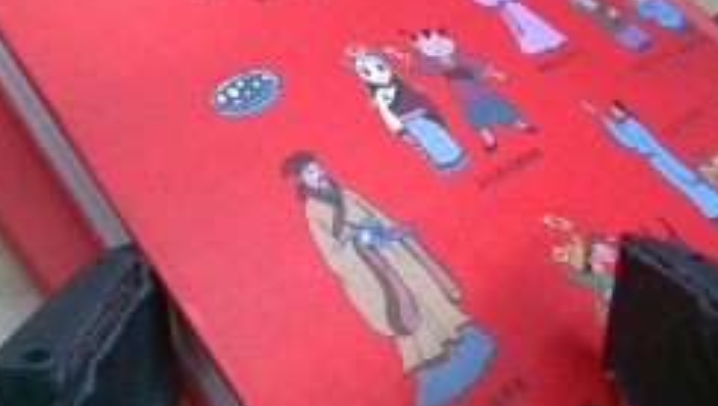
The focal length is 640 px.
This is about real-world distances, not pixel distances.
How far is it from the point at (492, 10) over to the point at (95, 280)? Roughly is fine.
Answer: about 12 cm
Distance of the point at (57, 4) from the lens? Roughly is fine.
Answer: about 11 cm
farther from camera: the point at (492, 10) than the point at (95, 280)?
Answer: yes
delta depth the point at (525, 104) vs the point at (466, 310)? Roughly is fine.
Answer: about 4 cm
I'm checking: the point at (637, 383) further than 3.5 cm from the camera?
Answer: yes
